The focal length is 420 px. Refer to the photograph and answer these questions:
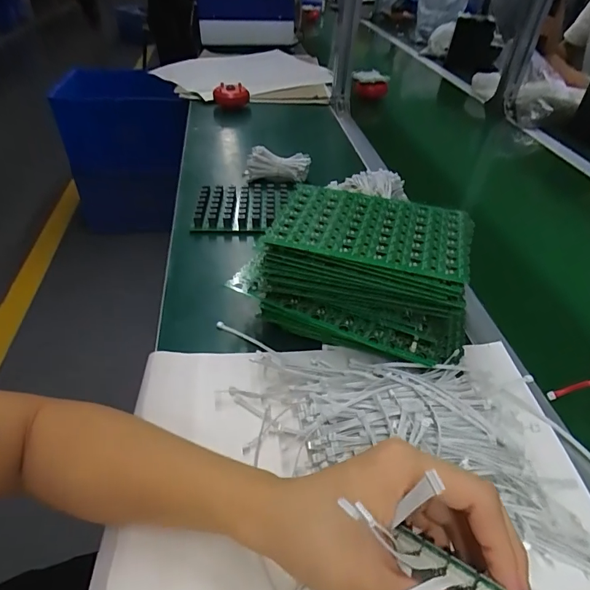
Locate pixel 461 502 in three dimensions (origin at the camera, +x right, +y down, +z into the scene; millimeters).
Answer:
(82, 102, 205)

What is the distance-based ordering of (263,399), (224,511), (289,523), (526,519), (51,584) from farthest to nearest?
(51,584)
(263,399)
(526,519)
(224,511)
(289,523)

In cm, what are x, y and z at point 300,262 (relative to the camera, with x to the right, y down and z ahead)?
(0.5, -3.0, 39.1)

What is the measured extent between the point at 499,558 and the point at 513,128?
1.14m

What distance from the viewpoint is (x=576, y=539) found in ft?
1.02

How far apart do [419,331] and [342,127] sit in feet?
2.51

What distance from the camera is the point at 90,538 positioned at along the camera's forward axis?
0.47 m

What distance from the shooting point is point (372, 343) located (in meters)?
0.39

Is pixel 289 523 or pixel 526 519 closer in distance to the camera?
pixel 289 523

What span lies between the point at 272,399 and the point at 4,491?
0.736 ft

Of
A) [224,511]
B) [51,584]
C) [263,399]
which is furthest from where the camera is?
[51,584]

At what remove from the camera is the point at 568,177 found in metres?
1.07

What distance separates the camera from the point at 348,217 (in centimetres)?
42.3

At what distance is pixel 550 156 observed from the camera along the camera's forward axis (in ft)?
3.54

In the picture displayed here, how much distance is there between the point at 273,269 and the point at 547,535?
0.31m

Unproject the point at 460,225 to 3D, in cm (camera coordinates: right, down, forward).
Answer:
(16.7, -7.1, 42.1)

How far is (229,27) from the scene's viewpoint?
1332mm

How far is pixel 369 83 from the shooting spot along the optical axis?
109.7 centimetres

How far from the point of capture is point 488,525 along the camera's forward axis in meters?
0.20

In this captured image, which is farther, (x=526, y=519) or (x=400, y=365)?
(x=400, y=365)

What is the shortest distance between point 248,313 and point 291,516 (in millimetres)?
285

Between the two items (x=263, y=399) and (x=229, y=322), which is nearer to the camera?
(x=263, y=399)

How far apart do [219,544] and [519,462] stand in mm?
243
